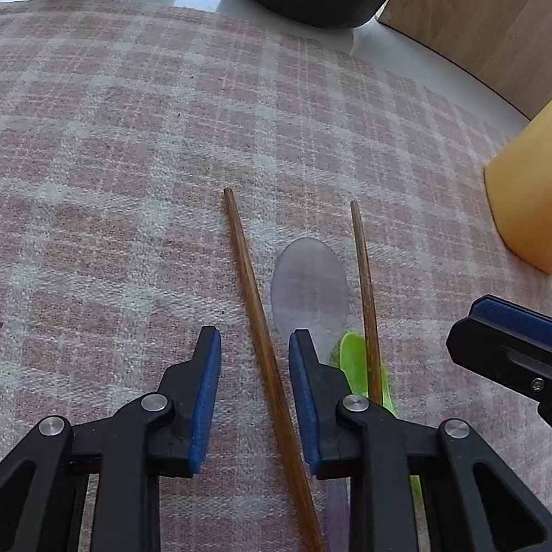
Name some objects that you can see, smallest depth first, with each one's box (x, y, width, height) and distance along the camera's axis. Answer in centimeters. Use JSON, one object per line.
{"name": "wooden chopstick", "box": [350, 201, 33, 204], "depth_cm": 13.0}
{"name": "green spoon", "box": [338, 332, 85, 174], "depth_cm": 13.3}

